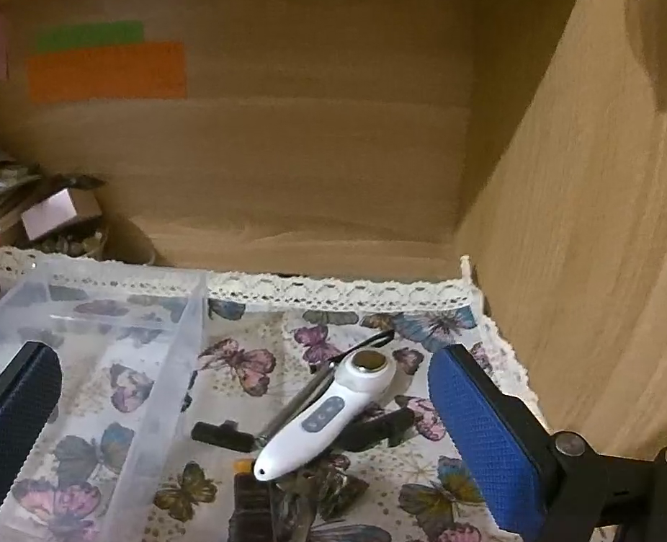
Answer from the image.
the surface at (504, 277) distance from the bin at pixel (82, 398) (mm):
373
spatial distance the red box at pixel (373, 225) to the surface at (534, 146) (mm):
not in the image
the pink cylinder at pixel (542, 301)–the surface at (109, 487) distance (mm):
not in frame
